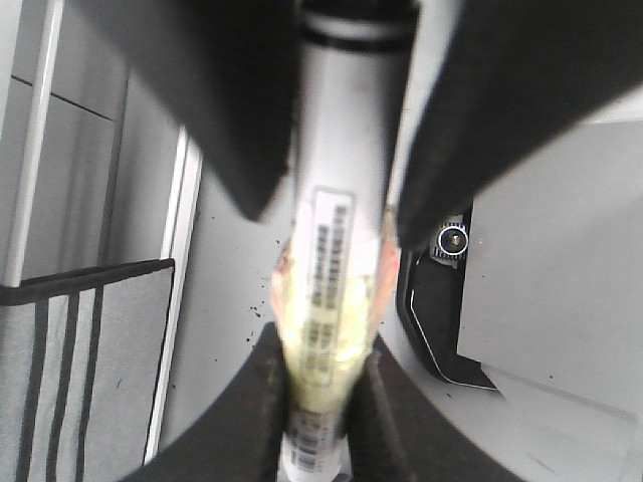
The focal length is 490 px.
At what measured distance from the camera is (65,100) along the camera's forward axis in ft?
2.491

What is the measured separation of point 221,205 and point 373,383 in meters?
0.938

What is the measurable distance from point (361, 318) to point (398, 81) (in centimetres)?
4.1

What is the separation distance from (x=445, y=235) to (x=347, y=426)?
2.440 feet

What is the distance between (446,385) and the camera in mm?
972

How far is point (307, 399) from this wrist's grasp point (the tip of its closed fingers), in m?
0.022

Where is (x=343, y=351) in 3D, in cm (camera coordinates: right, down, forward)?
(0.4, 2.3, 8.7)

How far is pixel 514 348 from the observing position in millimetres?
651

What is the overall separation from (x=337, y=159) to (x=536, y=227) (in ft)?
2.089

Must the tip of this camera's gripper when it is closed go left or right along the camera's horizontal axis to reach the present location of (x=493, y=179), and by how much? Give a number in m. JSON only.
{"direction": "right", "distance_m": 0.019}

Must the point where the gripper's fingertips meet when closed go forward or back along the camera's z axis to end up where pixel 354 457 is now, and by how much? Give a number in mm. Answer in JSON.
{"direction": "back", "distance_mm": 20}

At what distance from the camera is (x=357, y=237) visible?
0.072 meters

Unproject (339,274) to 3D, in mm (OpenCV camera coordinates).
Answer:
(3, 8, 76)

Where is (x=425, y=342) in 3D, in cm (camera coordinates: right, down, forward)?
(18.3, 21.6, 88.0)

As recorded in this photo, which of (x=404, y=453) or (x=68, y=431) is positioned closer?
(x=404, y=453)

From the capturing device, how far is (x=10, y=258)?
0.310 metres

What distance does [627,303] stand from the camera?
19.01 inches

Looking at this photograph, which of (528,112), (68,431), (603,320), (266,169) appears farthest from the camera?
(603,320)

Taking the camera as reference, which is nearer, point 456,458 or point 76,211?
point 456,458

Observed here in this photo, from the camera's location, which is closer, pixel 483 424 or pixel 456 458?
pixel 456 458

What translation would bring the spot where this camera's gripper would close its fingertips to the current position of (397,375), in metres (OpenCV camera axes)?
(0.014, -0.005, -0.026)

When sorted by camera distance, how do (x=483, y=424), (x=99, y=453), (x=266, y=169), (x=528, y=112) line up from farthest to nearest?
1. (x=483, y=424)
2. (x=99, y=453)
3. (x=266, y=169)
4. (x=528, y=112)

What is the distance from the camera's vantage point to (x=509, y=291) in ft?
2.224

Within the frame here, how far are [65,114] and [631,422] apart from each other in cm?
82.0

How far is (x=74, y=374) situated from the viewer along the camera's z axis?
0.388 meters

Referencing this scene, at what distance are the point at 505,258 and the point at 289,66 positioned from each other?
0.694 m

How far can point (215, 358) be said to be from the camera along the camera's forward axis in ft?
3.259
